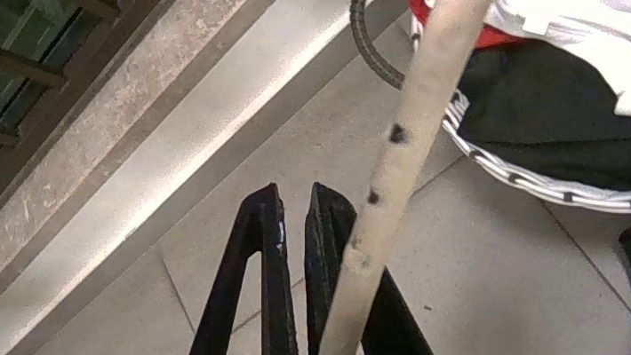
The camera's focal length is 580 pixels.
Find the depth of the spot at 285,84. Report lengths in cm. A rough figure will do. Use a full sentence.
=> The spot at 285,84 appears at a camera distance of 93 cm.
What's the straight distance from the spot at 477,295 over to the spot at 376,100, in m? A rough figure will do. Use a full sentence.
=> Going straight from the spot at 477,295 to the spot at 376,100 covers 0.33 m.
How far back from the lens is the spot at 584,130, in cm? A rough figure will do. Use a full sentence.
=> Measured from the camera, the spot at 584,130 is 47 cm away.
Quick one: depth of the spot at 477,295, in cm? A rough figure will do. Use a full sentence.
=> Along the camera's viewing axis, the spot at 477,295 is 81 cm out.
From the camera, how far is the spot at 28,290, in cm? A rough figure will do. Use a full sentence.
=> Looking through the camera, the spot at 28,290 is about 104 cm away.
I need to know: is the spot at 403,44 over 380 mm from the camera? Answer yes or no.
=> Yes
